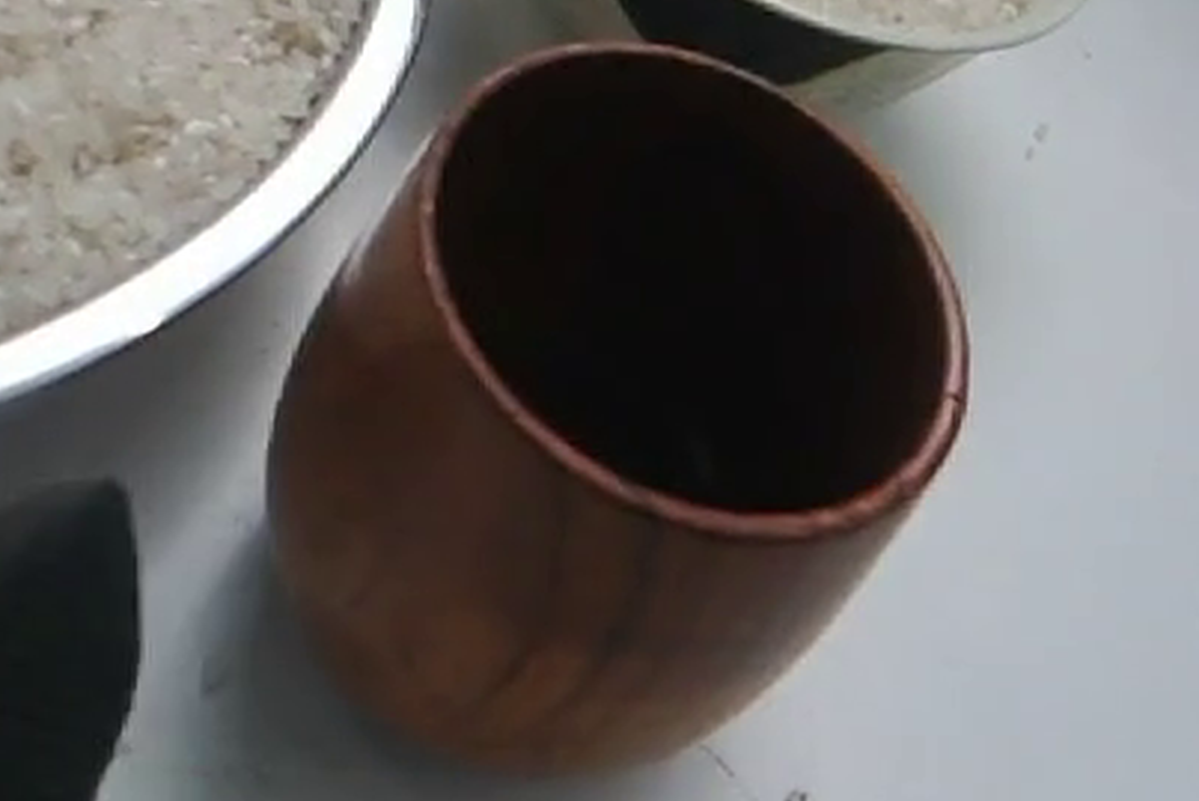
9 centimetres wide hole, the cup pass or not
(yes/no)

Yes

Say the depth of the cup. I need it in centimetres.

About 22.2 centimetres

